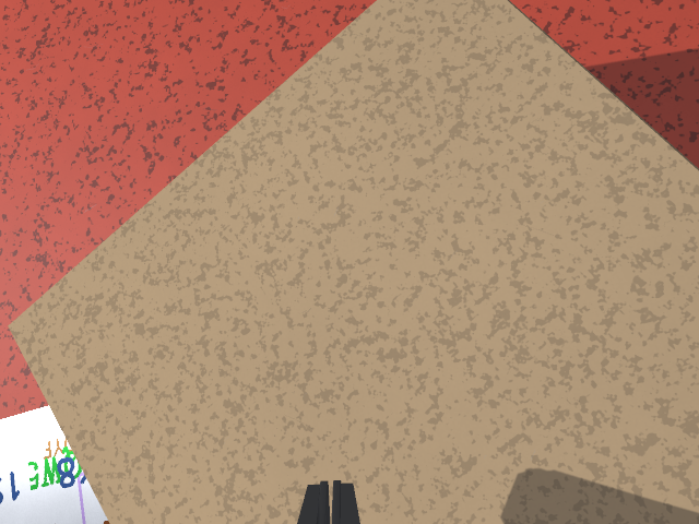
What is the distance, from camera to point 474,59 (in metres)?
0.150

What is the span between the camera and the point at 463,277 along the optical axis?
0.141m

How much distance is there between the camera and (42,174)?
0.299 meters

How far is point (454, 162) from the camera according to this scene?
0.147m

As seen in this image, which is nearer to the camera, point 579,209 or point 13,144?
point 579,209

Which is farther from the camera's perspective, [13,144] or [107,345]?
[13,144]

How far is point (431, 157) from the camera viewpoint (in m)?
0.149

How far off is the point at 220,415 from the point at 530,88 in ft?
0.413

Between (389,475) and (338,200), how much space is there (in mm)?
76

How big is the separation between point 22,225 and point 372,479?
0.852ft

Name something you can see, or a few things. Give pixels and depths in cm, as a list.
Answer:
- box [436, 306]: 14.1 cm

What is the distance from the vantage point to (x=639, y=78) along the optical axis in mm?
228

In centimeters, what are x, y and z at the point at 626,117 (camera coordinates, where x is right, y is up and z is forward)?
(7.2, 3.7, 13.7)

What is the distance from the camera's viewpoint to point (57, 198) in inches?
11.57

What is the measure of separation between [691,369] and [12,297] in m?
0.313

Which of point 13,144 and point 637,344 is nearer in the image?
point 637,344

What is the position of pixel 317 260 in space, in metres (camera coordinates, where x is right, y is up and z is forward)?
(-0.009, 0.000, 0.152)

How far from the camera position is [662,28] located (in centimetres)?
22.9
